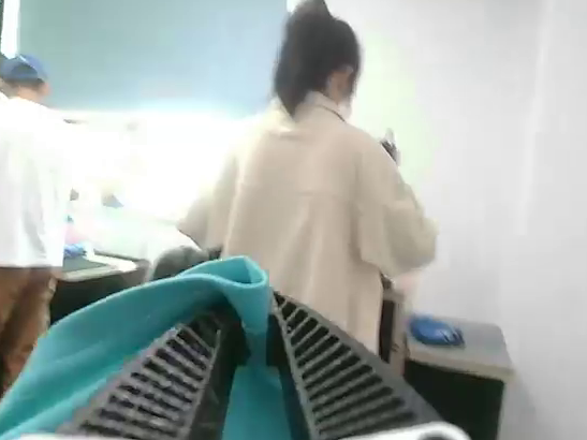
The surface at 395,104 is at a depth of 2.05 m.
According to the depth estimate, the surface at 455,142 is 1.97 m from the camera.
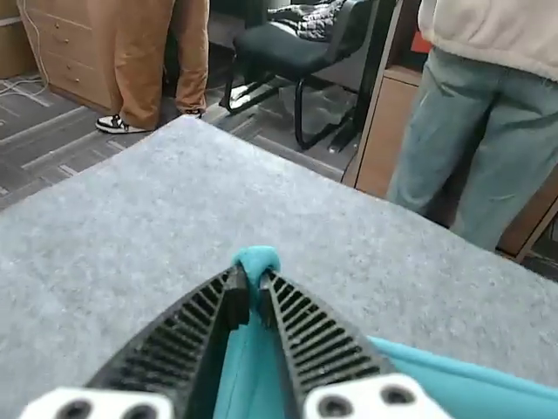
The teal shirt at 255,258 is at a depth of 0.14 m.
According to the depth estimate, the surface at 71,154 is 1.66 m from the camera.
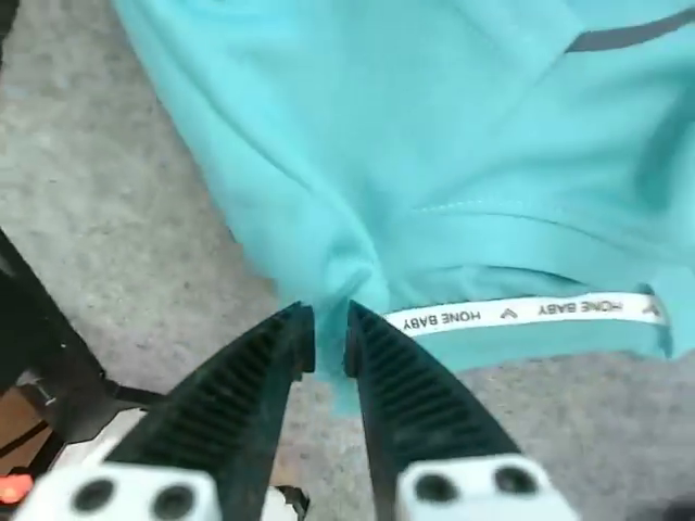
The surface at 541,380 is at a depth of 0.19 m.
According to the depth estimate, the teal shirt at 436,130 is 0.14 m from the camera.
